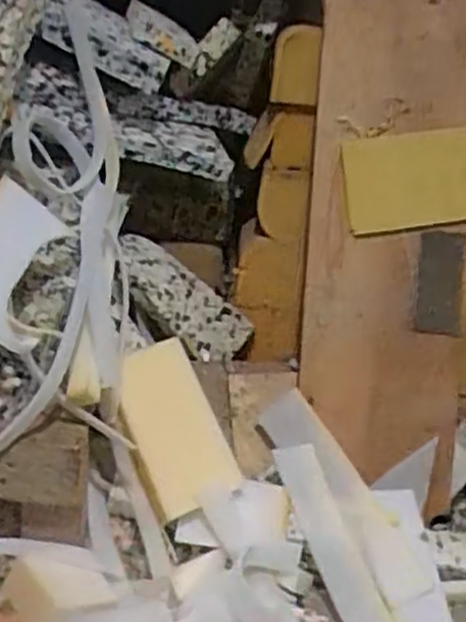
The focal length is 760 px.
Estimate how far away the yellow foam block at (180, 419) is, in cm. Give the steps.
Edges: (133, 351), (197, 508)
Physical size ~ 23.9 cm
Apparent size = sqrt((197 - 133)**2 + (508 - 351)**2) = 170 px
Depth = focal length * physical size / apparent size = 760 * 23.9 / 170 = 106.8 cm
